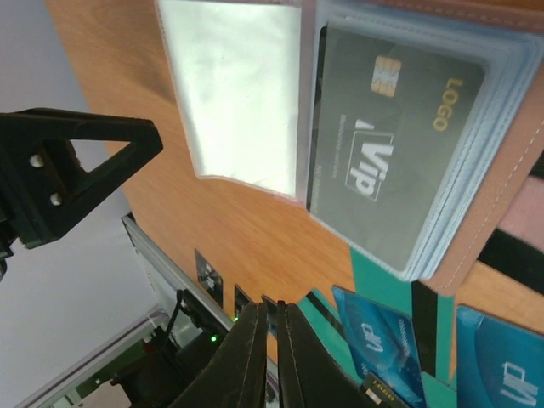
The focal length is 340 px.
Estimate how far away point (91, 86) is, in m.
0.387
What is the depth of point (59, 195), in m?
0.177
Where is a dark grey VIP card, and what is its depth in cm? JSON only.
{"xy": [393, 102], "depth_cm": 10.9}
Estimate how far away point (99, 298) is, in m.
0.705
